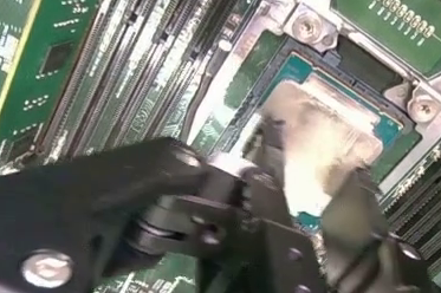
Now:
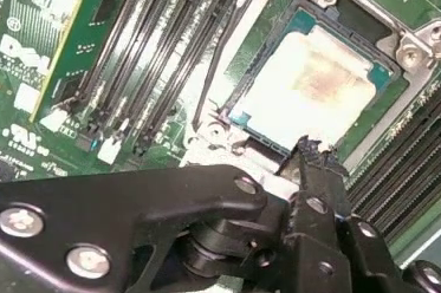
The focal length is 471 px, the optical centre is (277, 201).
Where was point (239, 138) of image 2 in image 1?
hidden
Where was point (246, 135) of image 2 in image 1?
hidden
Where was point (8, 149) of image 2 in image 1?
out of view
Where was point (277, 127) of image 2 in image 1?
hidden
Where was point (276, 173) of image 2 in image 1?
hidden
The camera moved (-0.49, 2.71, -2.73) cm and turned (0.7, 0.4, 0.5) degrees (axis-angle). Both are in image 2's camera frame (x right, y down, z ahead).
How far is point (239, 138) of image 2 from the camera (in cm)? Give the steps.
Same point in image 1: hidden, so can't triangulate
Estimated depth ≈ 20.3 cm
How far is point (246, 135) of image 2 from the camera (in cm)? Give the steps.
Same point in image 1: hidden, so can't triangulate
Estimated depth ≈ 20.3 cm
